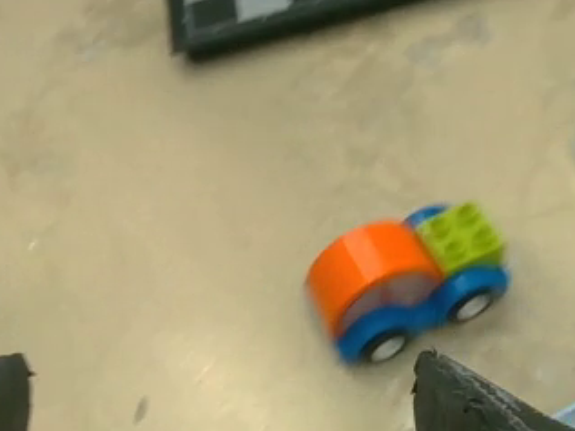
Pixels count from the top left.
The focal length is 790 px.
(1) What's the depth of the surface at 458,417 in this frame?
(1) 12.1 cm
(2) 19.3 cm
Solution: 1
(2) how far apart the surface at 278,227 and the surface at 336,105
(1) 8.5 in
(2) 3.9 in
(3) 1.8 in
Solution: 2
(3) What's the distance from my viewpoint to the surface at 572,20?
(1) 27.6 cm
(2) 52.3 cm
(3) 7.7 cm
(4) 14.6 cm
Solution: 2
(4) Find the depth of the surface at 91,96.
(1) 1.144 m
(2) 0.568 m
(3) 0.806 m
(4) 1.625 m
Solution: 2
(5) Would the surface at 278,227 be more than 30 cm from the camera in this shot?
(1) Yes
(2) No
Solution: 1
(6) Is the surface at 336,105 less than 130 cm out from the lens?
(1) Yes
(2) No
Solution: 1
